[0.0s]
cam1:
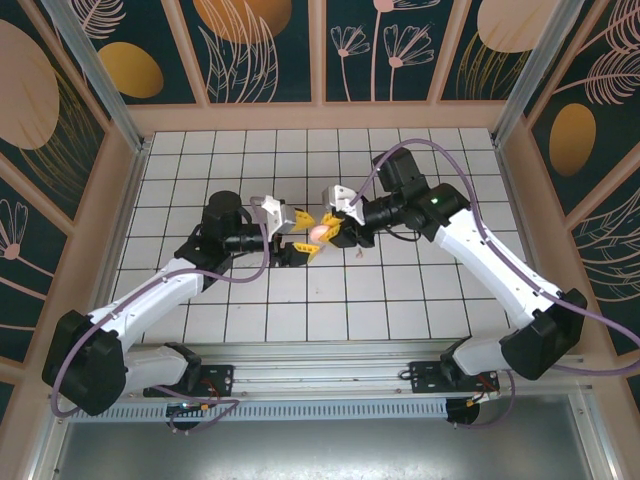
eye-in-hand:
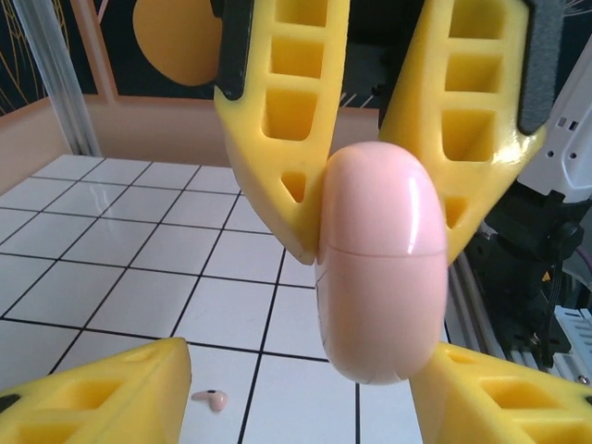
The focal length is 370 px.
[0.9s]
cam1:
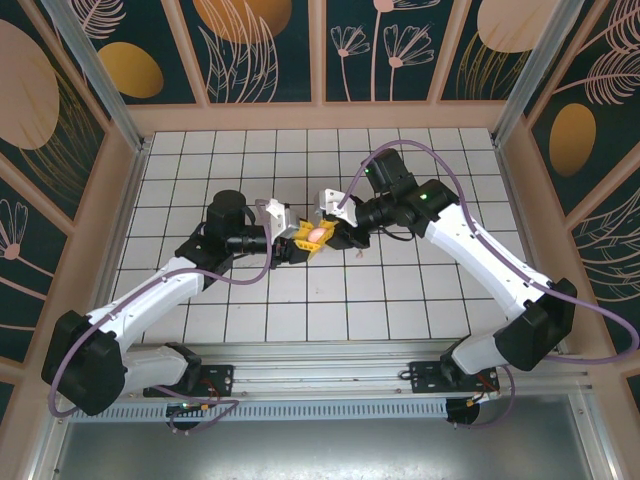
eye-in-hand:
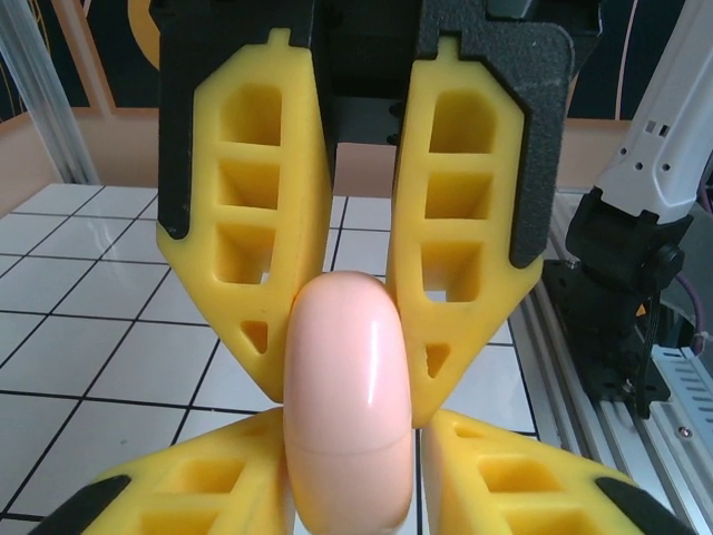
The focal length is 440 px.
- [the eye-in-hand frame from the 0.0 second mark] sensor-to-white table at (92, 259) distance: 0.492 m.
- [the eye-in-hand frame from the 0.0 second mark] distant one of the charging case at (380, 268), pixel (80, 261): Pixel (80, 261).
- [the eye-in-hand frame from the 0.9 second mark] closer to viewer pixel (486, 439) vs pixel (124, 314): Pixel (486, 439).
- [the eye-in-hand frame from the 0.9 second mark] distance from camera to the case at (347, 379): 0.065 m.
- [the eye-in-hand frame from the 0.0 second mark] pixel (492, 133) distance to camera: 0.074 m.
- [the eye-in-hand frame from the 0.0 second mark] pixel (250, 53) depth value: 0.075 m.
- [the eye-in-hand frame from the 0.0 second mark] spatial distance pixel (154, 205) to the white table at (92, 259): 0.141 m.
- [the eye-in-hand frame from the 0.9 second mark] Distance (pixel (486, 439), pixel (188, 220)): 0.063 m.
